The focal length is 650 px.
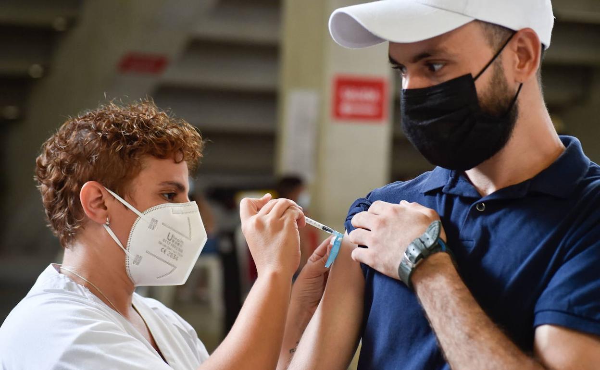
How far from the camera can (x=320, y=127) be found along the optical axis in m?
4.67

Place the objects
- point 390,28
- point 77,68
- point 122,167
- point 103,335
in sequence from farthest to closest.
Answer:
point 77,68 > point 122,167 > point 103,335 > point 390,28

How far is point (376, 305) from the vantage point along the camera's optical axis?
127 centimetres

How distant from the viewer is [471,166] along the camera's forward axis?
3.94 feet

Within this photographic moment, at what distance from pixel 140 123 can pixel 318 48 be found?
308cm

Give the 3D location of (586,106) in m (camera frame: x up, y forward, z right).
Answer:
(0.90, 7.48, 3.28)

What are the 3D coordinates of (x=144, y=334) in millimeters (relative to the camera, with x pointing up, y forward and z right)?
(-390, 1701, -404)

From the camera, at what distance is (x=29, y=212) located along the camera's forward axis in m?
7.30

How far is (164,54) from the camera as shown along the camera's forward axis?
17.6 ft

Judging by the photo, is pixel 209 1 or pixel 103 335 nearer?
pixel 103 335

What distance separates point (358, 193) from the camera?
4.68 metres

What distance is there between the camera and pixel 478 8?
113cm

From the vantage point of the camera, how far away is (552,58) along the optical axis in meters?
6.66

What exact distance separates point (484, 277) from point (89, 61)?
4999 mm

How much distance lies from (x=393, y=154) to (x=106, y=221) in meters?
6.56

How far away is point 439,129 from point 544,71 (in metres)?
6.78

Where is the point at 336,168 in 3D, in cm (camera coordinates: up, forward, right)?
(12, 468, 26)

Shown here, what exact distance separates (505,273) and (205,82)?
5.65 meters

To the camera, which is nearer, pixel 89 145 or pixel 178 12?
pixel 89 145

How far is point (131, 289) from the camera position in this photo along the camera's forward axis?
173cm

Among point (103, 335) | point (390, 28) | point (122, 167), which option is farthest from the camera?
point (122, 167)

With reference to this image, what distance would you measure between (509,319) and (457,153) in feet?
1.00

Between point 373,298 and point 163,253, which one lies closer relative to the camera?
point 373,298
